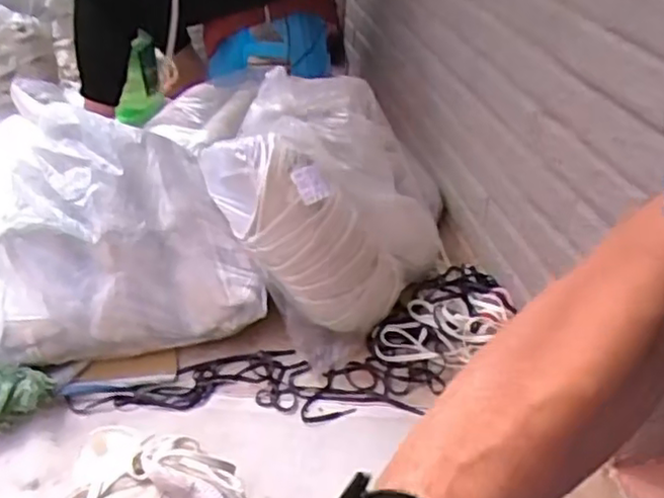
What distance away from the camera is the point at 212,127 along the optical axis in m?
1.357

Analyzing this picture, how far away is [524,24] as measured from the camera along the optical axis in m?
1.007

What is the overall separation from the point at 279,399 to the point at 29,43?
4.279 ft

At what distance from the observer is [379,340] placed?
1.066 meters

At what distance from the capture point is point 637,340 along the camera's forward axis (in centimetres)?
24.4

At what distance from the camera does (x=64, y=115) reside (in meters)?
1.141

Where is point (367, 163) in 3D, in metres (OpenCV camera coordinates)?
(0.059, -0.141, 1.130)

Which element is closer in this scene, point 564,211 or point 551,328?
point 551,328

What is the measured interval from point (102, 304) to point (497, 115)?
2.227ft

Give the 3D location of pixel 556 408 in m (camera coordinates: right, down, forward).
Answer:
(0.075, 0.053, 0.230)

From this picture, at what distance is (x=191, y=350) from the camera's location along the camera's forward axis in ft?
3.458

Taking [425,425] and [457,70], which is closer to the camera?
[425,425]

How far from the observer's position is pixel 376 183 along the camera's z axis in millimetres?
1104

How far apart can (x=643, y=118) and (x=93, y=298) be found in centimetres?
75.9

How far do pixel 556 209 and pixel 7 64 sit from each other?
1.456m

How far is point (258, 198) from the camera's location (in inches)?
39.08

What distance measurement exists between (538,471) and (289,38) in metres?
1.852

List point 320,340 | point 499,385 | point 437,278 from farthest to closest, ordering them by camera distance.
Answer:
point 437,278 > point 320,340 > point 499,385

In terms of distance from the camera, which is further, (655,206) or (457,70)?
(457,70)

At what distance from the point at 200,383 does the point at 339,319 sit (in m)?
0.224

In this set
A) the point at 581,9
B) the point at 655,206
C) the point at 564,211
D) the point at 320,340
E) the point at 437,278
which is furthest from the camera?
the point at 437,278

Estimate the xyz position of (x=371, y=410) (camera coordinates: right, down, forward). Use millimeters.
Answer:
(55, 223, 947)

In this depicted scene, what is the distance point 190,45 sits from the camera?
6.380 ft
